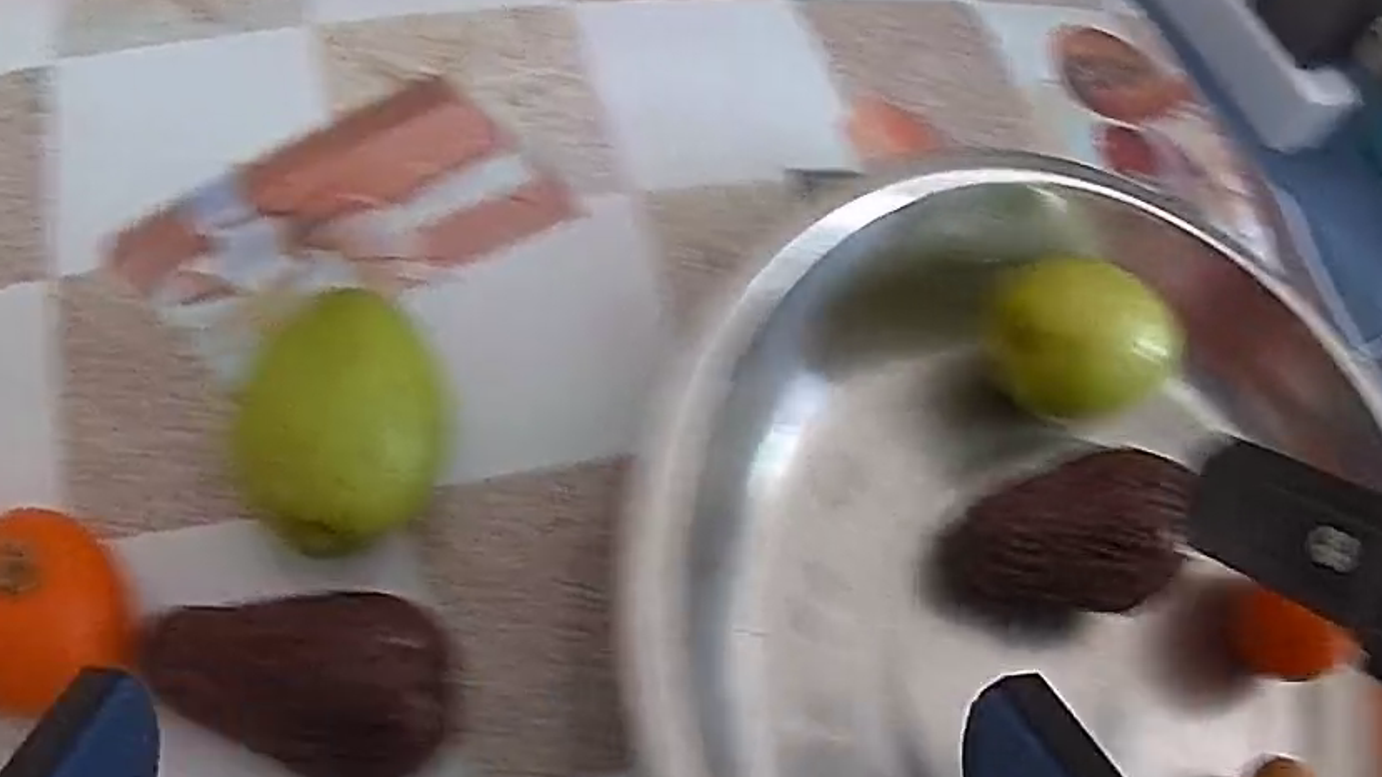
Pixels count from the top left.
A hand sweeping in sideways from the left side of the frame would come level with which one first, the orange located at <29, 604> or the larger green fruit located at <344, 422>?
the orange
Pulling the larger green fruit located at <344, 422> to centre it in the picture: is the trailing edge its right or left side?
left
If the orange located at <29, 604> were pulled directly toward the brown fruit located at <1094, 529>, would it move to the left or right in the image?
right
